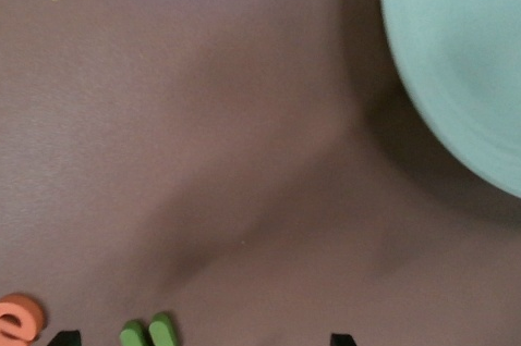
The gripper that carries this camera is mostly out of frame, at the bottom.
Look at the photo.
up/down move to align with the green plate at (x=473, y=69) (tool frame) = up: 109mm
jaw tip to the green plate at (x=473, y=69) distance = 158mm
